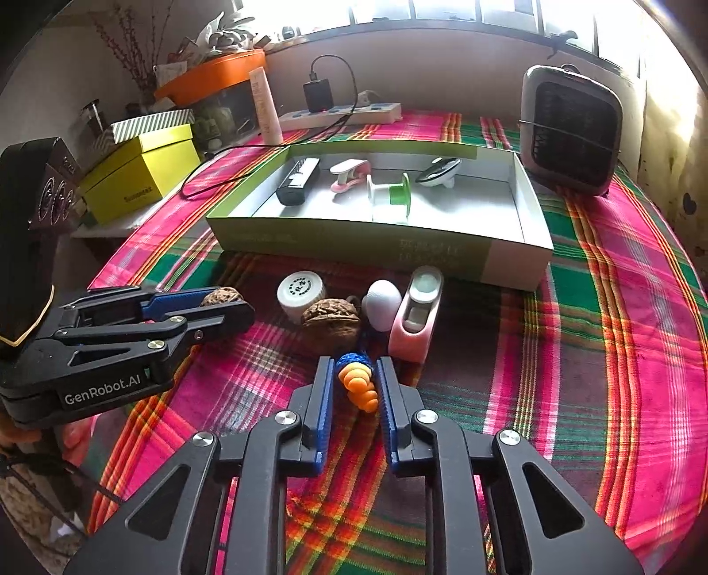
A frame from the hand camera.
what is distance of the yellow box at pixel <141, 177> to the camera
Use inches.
13 in

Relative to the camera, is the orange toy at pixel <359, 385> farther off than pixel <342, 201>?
no

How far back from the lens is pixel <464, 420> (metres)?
0.11 m

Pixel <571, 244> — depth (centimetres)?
16 cm

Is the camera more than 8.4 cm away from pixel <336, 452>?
yes

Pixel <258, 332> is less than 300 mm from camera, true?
yes

